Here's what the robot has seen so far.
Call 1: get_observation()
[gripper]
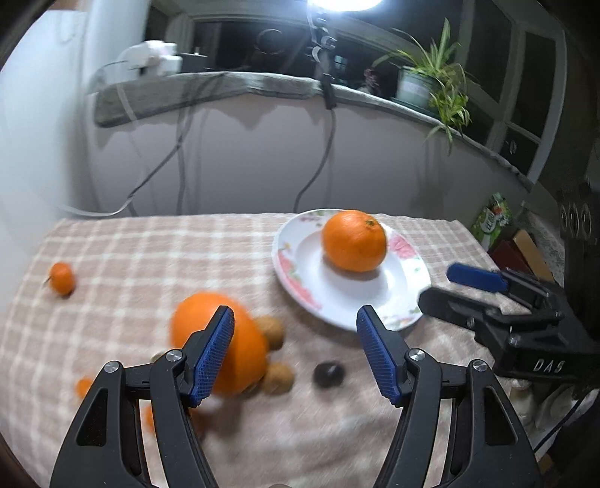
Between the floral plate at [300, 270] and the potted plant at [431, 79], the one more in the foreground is the floral plate.
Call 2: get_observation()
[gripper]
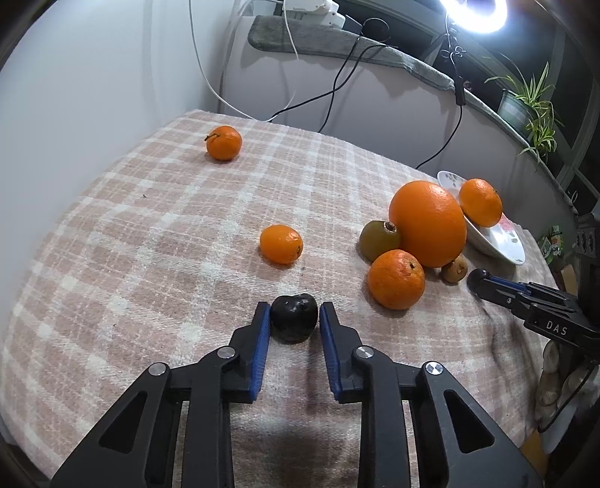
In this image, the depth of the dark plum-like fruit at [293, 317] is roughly 0.108 m.
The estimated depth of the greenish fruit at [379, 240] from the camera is 0.158 m.
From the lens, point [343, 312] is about 0.136 m away.
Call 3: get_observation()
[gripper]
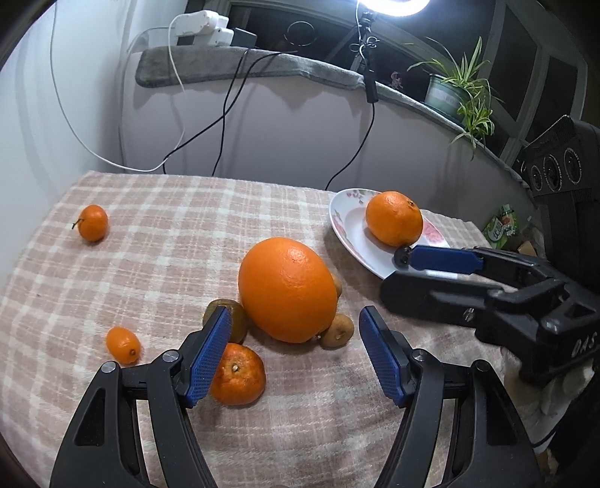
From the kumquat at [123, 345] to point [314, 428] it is 0.135 m.
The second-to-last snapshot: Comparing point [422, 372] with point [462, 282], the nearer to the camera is point [422, 372].
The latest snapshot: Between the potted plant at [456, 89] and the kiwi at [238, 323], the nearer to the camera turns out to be the kiwi.
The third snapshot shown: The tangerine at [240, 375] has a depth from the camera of 0.109 m.
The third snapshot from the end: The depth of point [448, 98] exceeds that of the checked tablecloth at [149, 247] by 0.076 m.
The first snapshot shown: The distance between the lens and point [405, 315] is 0.194 m.
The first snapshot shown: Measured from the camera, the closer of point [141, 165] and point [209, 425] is point [209, 425].
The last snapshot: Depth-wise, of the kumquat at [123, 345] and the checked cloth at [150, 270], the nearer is the kumquat.
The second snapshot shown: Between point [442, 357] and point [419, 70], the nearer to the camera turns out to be point [442, 357].
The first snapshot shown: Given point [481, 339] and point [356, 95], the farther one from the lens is point [356, 95].
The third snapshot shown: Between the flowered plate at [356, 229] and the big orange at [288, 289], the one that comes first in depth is the big orange.
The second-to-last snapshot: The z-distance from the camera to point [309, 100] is 0.395 m.
